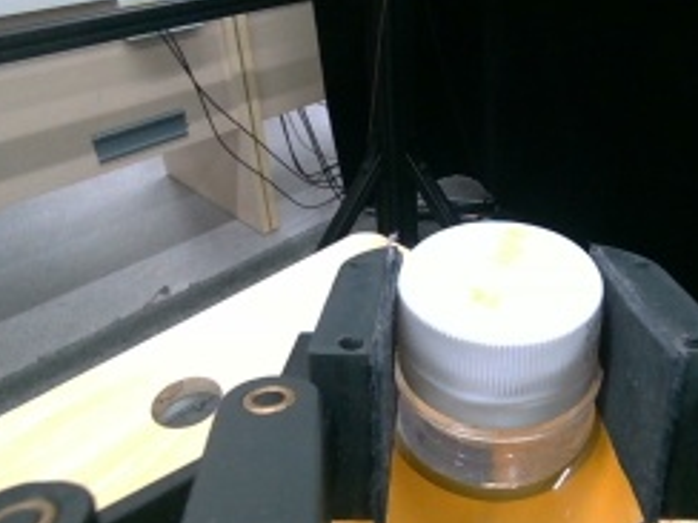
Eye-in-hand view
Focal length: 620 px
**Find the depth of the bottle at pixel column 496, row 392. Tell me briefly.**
Estimated at 0.08 m.

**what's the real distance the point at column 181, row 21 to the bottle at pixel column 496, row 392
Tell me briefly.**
Looks like 1.20 m.

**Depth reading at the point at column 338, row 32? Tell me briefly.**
Close to 1.33 m.

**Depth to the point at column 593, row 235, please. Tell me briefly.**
It's about 1.44 m away.

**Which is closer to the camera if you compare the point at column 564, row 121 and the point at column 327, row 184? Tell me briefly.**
The nearer one is the point at column 564, row 121.

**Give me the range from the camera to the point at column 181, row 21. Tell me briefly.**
The depth is 1.15 m.

